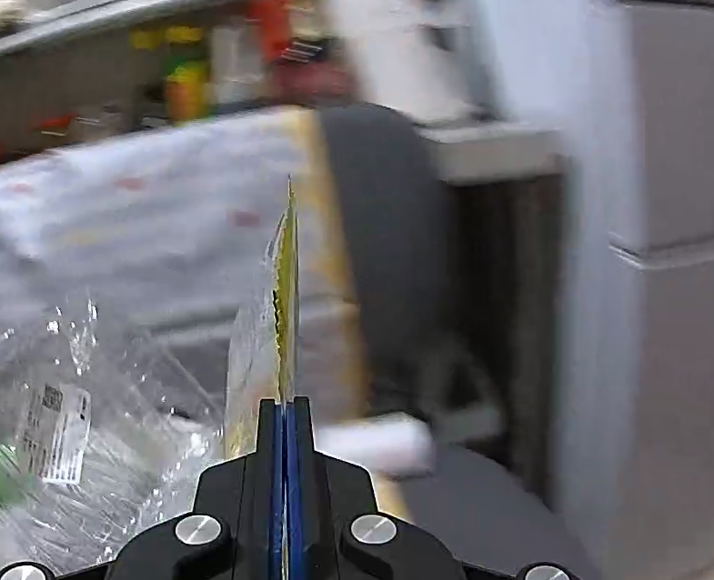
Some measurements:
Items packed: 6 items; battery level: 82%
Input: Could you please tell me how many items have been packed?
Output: 6 items
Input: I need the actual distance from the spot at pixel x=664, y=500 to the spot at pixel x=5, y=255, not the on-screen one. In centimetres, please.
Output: 88.9
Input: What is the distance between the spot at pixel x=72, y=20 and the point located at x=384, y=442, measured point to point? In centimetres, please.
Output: 82.1
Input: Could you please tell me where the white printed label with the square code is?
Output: The label is on the clear plastic packaging at the lower left.
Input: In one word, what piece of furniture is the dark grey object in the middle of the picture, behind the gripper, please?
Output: Chair
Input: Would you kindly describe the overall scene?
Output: A black gripper holds a thin, partly clear and yellowish item upright in a cluttered indoor space. Behind it are a grey chair with a light patterned cloth draped over it and some crinkled clear plastic packaging. The background is blurred, with colourful items on a surface at the upper left and a large pale grey unit on the right.
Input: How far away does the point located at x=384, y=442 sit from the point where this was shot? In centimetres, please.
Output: 52.3
